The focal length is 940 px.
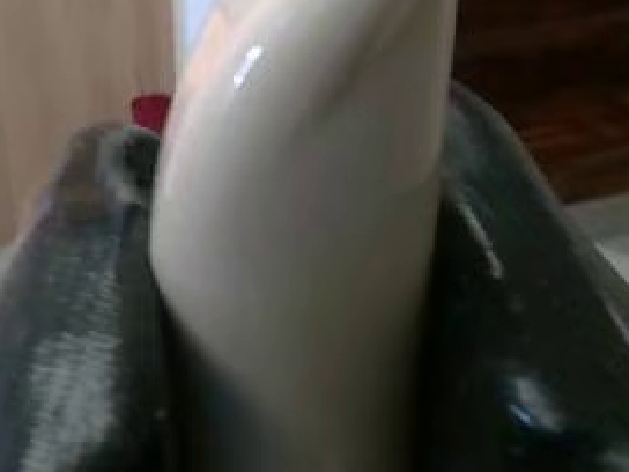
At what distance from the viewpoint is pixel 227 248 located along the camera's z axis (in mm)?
61

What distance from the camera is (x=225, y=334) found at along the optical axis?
64mm

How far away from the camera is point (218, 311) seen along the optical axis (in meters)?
0.063

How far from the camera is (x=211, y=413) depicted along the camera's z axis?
6.8cm
